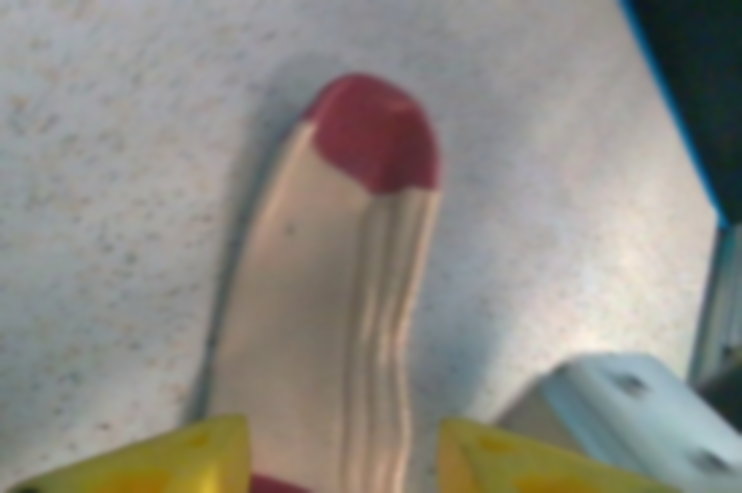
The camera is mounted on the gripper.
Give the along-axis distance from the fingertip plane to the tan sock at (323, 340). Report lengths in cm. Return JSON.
{"answer_cm": 8.0}
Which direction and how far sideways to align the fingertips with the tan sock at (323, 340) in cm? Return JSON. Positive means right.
{"right_cm": -0.7}
